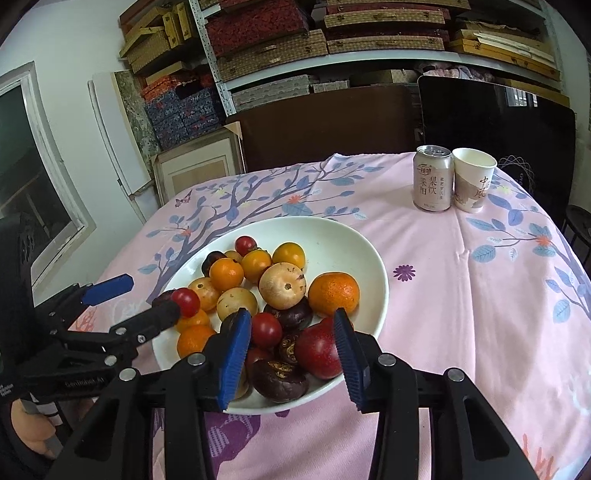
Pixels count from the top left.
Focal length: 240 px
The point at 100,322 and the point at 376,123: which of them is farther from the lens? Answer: point at 376,123
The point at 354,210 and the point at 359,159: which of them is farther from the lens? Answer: point at 359,159
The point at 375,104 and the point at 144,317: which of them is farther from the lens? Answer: point at 375,104
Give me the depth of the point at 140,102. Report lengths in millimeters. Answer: 1139
